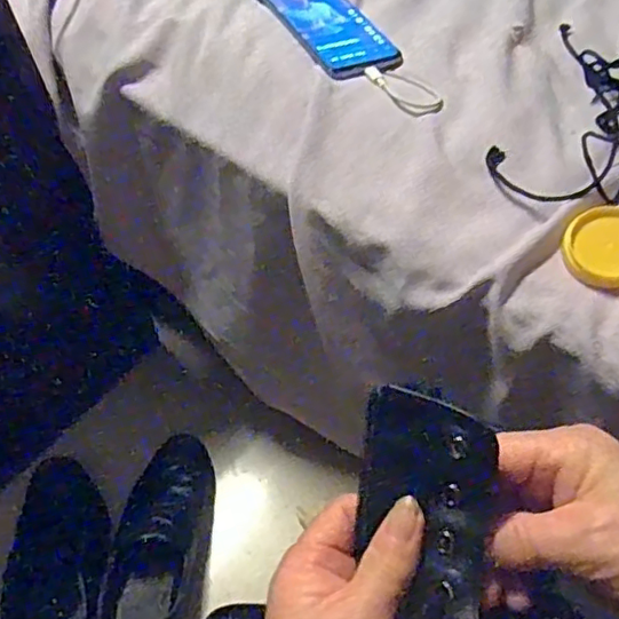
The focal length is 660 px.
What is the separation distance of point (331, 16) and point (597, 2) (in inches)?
9.72

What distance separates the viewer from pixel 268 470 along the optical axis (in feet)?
2.894

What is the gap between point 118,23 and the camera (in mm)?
602

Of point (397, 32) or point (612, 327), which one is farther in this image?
point (397, 32)

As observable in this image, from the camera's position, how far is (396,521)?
0.898ft

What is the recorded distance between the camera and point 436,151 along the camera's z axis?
498mm

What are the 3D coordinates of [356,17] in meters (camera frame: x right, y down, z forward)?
(0.043, -0.266, 0.593)

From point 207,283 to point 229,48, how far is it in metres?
0.243

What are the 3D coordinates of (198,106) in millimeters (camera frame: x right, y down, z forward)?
(-94, -172, 554)

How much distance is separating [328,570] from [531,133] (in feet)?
1.188

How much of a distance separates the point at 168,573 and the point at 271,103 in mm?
546

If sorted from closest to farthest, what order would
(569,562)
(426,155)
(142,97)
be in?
(569,562) → (426,155) → (142,97)

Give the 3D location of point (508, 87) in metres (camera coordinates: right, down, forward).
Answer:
(0.161, -0.179, 0.525)

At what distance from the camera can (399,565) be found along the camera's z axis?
264mm

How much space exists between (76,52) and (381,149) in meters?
0.317

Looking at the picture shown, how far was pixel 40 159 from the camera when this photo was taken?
843 millimetres

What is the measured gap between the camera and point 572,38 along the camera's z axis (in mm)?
574

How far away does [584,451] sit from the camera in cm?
26.1

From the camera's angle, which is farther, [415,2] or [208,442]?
[208,442]

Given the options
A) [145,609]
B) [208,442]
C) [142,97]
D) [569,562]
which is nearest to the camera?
[569,562]

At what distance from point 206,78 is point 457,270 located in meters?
0.274

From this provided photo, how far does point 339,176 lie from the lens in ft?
1.658

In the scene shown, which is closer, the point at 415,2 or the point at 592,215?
the point at 592,215
